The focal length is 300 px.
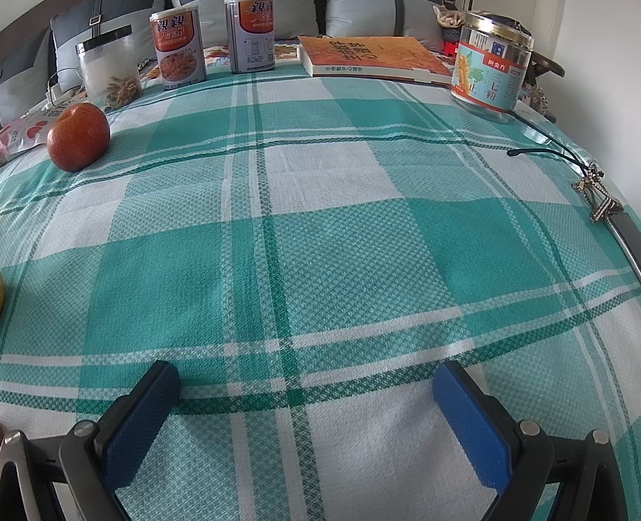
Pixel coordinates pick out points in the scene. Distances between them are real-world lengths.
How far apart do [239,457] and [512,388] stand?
0.115 meters

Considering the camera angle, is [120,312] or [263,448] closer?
[263,448]

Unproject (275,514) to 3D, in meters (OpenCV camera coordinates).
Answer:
(-0.014, 0.084, 0.072)

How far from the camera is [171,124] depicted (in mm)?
244

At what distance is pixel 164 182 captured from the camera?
181mm

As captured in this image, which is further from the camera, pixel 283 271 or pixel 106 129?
pixel 106 129

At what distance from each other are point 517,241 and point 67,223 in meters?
0.303

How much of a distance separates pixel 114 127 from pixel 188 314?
0.282 meters

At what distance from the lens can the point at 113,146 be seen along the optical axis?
0.735 feet

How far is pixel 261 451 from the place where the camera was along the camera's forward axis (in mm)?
88

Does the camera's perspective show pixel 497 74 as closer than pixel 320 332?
No

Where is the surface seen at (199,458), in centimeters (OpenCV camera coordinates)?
(-4.3, 7.0, 8.4)

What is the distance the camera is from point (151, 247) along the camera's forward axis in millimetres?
145

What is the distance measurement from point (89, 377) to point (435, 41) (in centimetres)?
143.4

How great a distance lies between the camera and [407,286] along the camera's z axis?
13.4cm

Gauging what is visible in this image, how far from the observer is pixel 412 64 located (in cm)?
33.8

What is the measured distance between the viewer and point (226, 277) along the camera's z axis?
0.134 metres

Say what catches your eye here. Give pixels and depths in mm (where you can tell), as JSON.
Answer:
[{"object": "printed tin", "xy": [490, 67], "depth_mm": 244}, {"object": "apple", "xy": [78, 136], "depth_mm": 180}, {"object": "book", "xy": [374, 55], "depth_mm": 344}, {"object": "clear jar", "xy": [109, 67]}]
